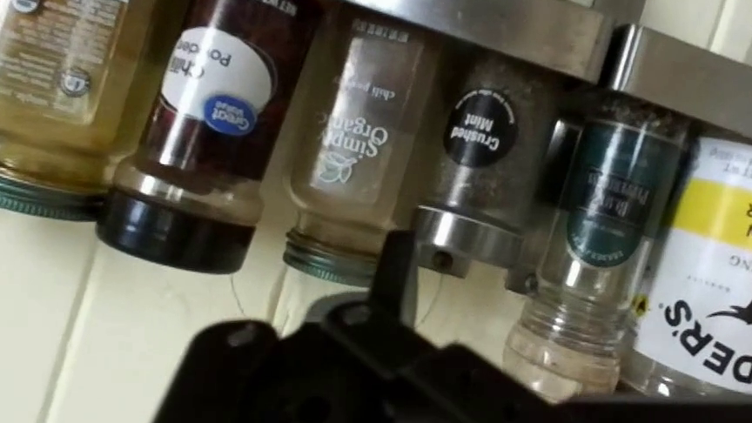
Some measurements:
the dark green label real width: 1.3 inches
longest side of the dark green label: 2.2 inches
